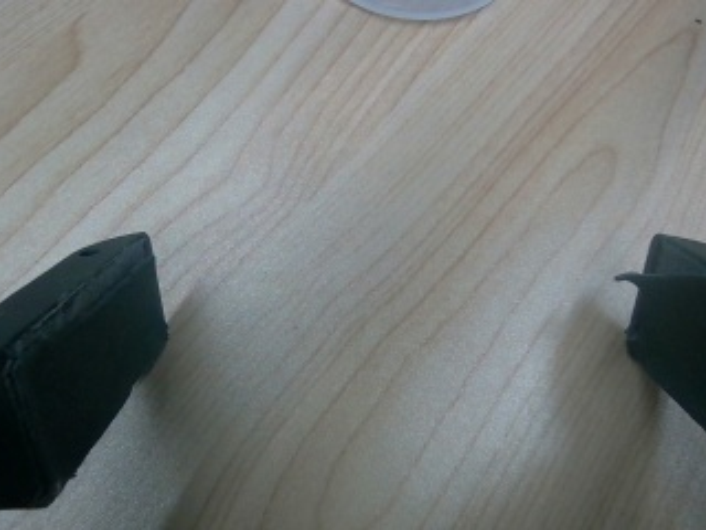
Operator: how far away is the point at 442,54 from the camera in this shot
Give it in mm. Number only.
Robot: 122
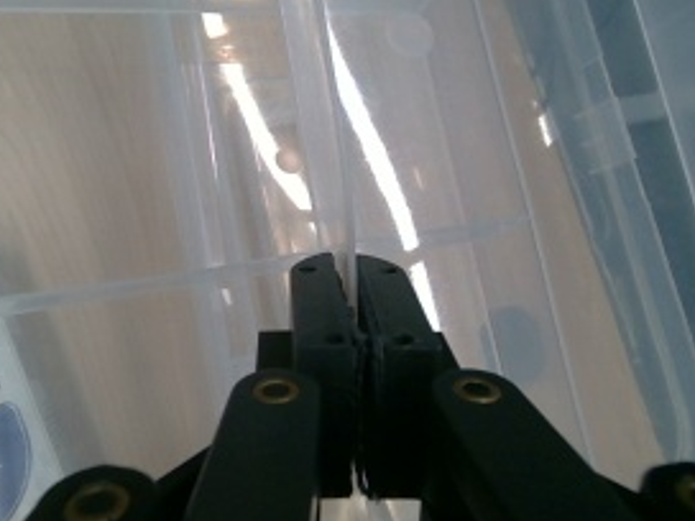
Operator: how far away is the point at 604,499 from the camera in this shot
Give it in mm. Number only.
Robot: 54
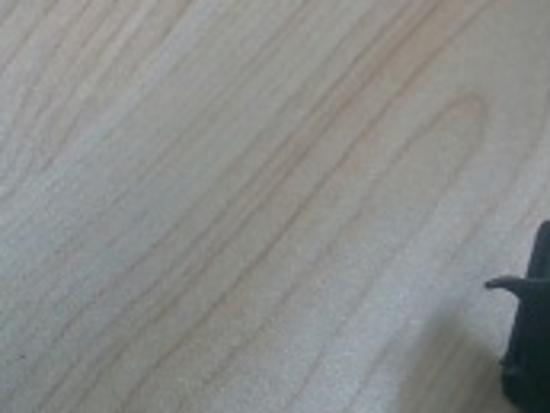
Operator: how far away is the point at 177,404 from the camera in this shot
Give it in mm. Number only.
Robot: 91
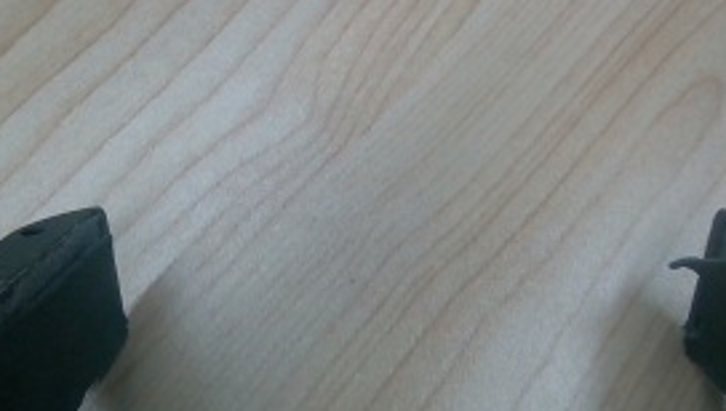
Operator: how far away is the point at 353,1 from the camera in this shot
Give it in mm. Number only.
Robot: 124
